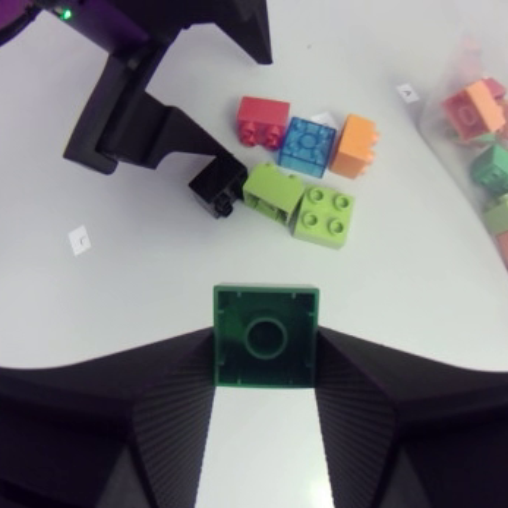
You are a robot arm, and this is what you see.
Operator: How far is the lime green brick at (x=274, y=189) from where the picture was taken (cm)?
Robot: Around 18.9 centimetres
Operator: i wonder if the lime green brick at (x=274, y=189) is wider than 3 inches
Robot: No
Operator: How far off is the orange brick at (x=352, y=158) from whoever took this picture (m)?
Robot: Around 0.198 metres
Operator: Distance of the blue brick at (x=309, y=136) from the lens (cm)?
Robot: Around 21.0 centimetres
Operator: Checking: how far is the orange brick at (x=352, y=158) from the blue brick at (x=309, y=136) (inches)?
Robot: Around 1.3 inches
